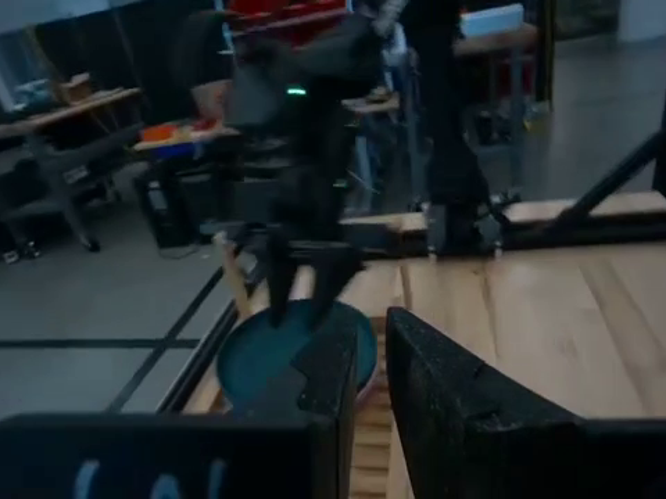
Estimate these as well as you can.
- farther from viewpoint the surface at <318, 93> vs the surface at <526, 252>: The surface at <526, 252>.
